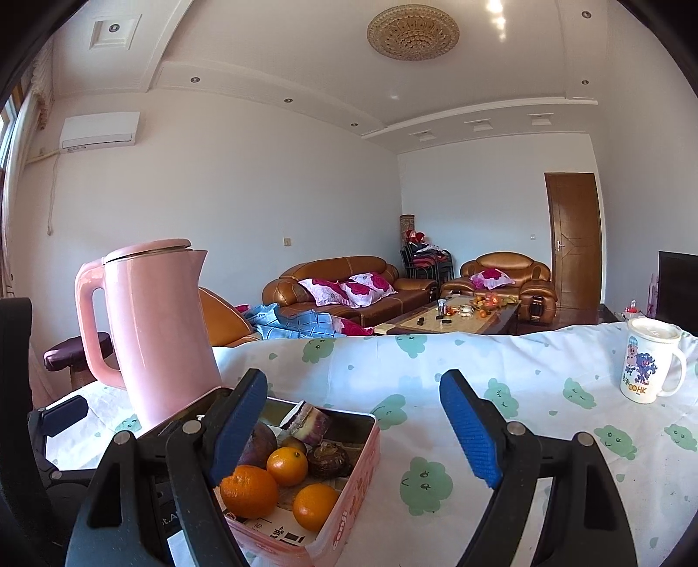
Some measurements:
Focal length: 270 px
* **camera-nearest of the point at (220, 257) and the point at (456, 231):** the point at (220, 257)
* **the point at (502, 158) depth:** 3.4 meters
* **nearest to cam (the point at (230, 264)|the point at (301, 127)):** the point at (230, 264)
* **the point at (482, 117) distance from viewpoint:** 2.8 meters
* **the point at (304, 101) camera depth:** 2.6 meters
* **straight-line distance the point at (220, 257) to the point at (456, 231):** 3.5 meters
